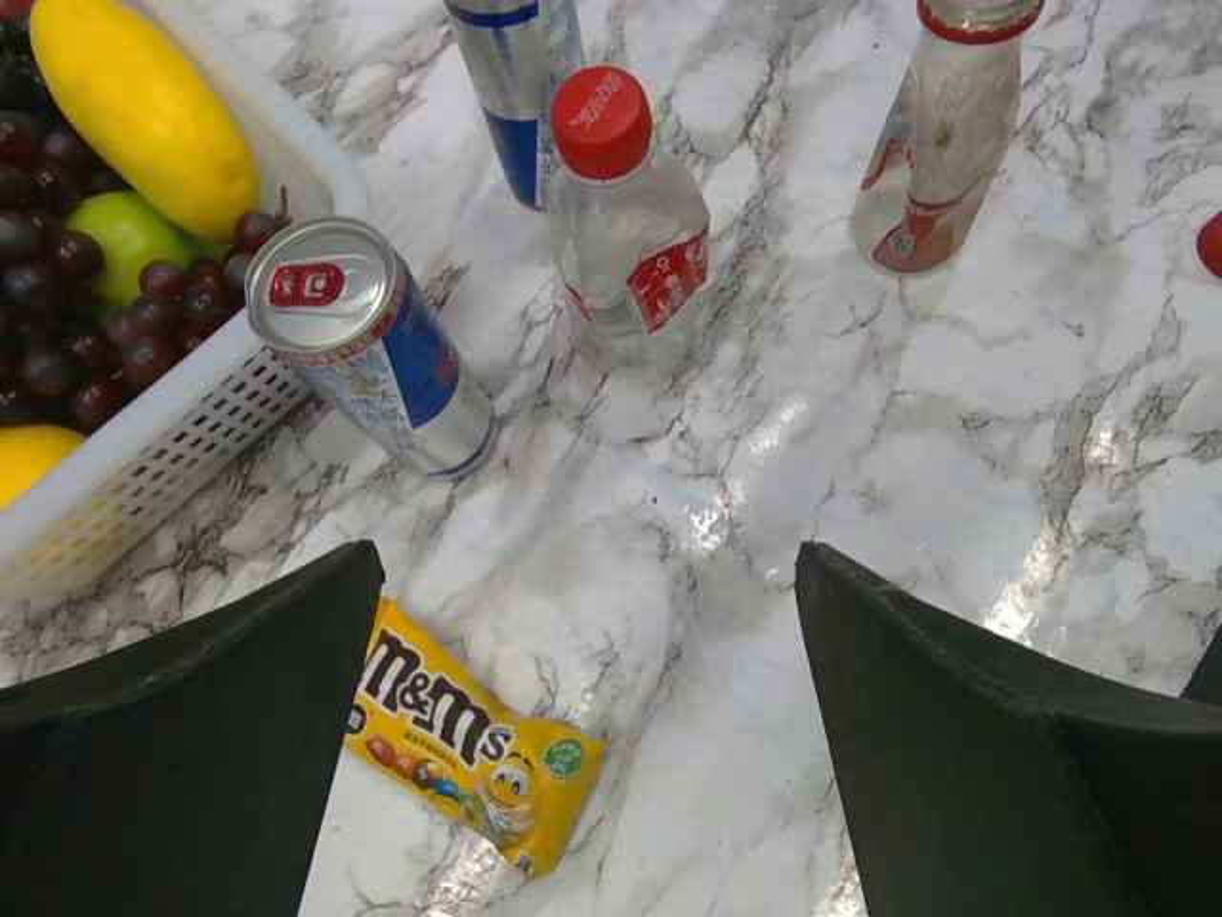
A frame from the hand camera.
Tell me the width of the red cap seen at x=600, y=106 in the real world. Approximately 30 millimetres.
I want to know how far the red cap seen at x=600, y=106 is from the camera. Approximately 219 millimetres.
What's the distance between the silver-blue soda can seen at x=520, y=46 and the bottle seen at x=940, y=151? Approximately 172 millimetres.
